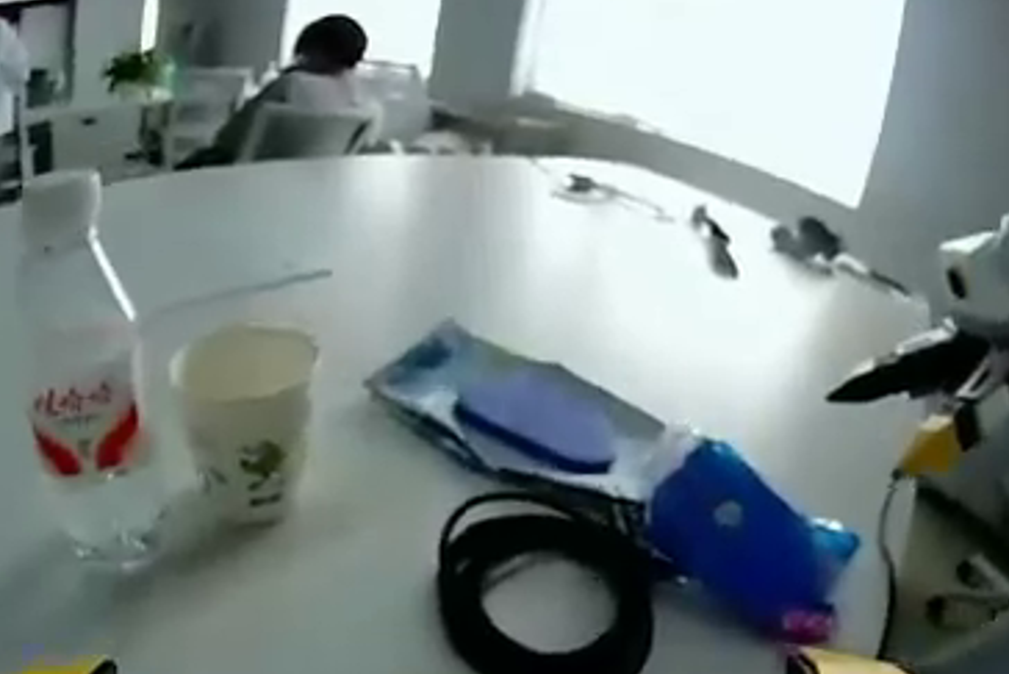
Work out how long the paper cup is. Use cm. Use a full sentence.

The longest visible dimension of the paper cup is 10.1 centimeters.

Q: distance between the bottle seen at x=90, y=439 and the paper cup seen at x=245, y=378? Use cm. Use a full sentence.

The Euclidean distance from the bottle seen at x=90, y=439 to the paper cup seen at x=245, y=378 measures 9.9 centimeters.

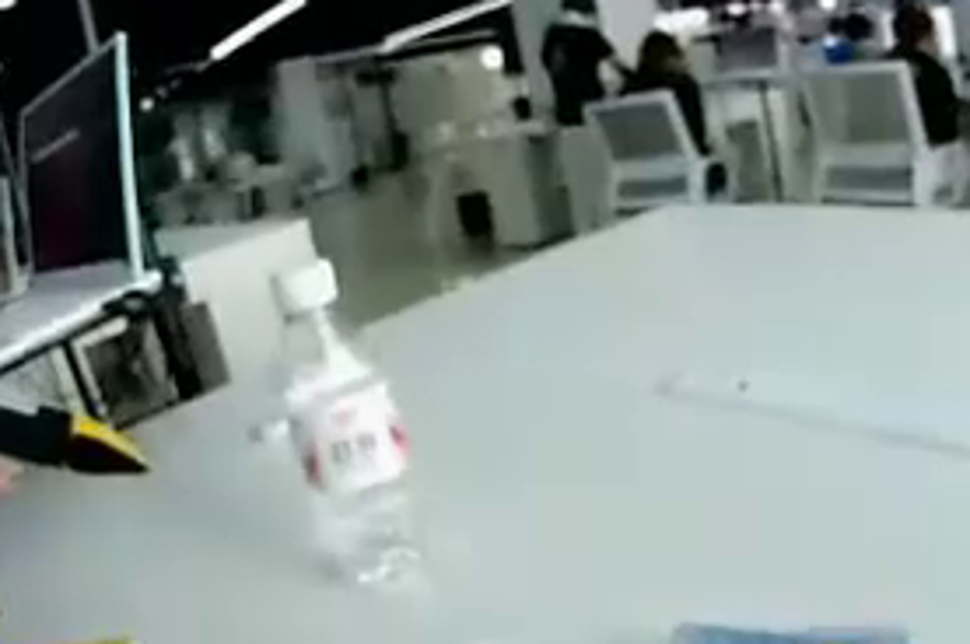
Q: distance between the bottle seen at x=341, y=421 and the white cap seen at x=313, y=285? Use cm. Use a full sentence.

The Euclidean distance from the bottle seen at x=341, y=421 to the white cap seen at x=313, y=285 measures 6.9 centimeters.

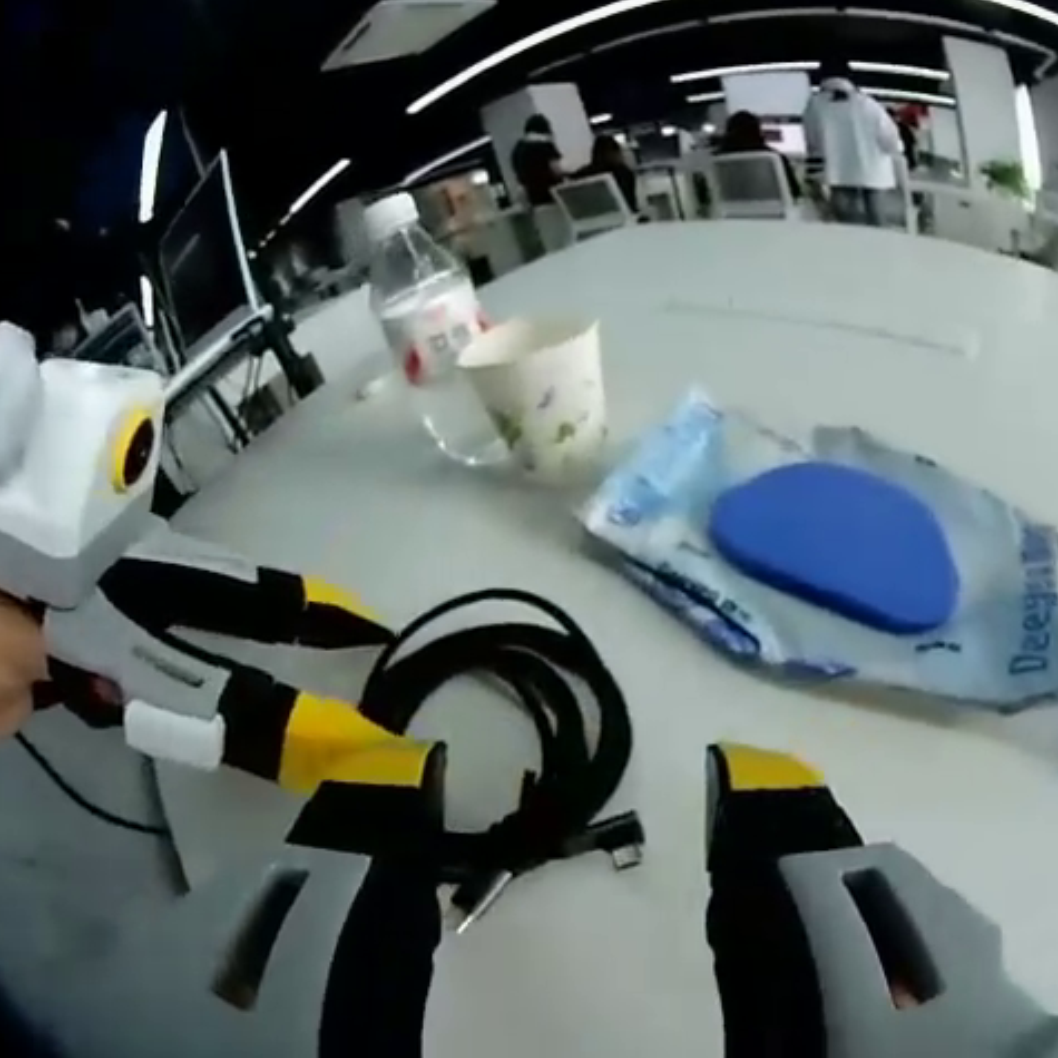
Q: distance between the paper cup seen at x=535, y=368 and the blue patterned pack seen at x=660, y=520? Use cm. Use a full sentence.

The Euclidean distance from the paper cup seen at x=535, y=368 to the blue patterned pack seen at x=660, y=520 measures 8.7 centimeters.

